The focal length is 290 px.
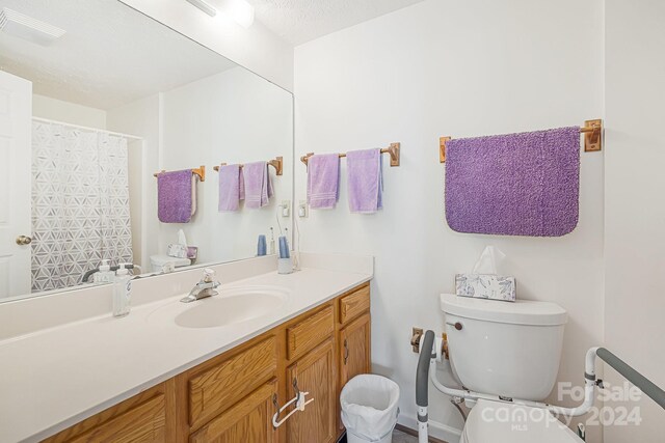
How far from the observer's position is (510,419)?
1010 mm

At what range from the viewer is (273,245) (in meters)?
1.88

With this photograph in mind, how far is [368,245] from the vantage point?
1700 mm

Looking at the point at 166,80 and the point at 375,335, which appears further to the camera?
the point at 375,335

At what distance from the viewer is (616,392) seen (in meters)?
1.15

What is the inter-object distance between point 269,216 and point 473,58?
1.42 m

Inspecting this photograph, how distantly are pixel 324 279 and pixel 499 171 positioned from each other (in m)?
1.01

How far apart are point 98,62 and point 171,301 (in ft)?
3.21

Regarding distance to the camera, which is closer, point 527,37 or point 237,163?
point 527,37

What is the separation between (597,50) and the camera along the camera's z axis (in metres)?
1.19

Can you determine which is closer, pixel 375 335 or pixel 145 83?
pixel 145 83

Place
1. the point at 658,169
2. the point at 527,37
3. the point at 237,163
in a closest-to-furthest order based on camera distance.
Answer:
the point at 658,169 → the point at 527,37 → the point at 237,163

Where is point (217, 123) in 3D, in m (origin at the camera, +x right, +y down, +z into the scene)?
(-0.62, -0.53, 1.54)

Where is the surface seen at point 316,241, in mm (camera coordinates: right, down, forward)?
(-106, 130, 1883)

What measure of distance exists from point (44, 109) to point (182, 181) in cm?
51

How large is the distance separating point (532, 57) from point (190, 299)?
73.0 inches

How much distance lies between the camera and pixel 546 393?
113 cm

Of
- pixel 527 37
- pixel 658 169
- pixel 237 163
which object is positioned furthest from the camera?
pixel 237 163

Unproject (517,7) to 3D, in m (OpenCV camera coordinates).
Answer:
(0.86, -0.99, 1.32)

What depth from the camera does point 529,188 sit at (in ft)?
4.08

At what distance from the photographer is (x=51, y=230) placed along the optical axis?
0.97 m

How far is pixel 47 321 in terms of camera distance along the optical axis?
36.7 inches

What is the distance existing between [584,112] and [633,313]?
0.84 metres
